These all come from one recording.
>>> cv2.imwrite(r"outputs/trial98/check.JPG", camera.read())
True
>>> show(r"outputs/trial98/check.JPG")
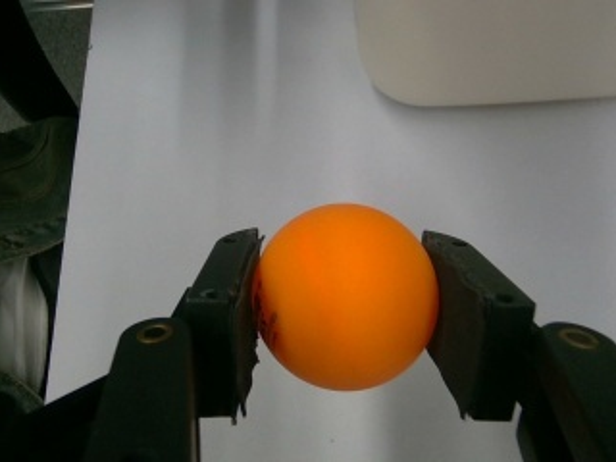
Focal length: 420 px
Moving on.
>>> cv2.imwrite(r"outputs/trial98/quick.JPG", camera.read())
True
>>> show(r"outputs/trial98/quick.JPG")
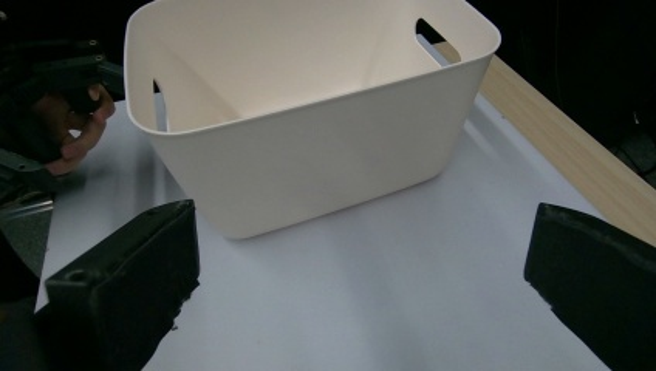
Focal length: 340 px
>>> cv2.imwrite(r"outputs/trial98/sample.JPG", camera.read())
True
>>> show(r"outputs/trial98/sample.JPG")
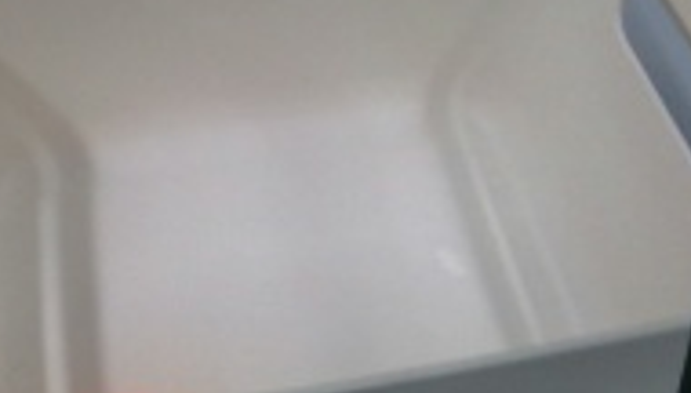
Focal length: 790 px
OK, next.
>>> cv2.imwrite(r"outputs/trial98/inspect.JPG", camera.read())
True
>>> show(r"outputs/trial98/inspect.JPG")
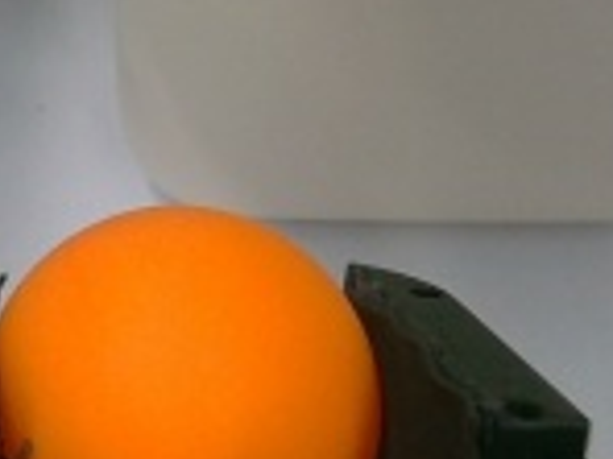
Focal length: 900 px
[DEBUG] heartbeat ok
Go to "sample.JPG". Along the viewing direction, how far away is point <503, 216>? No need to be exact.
35 cm

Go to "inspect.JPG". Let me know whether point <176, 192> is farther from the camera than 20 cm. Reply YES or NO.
YES

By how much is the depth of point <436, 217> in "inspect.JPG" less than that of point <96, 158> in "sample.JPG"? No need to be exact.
7 cm

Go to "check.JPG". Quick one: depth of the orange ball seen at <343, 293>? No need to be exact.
7 cm

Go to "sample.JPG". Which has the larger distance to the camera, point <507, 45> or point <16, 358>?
Point <507, 45>

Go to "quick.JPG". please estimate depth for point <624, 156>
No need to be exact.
121 cm

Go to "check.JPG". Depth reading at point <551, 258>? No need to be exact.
19 cm

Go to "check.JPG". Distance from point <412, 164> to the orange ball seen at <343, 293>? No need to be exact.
15 cm

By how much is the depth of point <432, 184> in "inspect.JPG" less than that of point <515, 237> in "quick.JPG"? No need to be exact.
6 cm

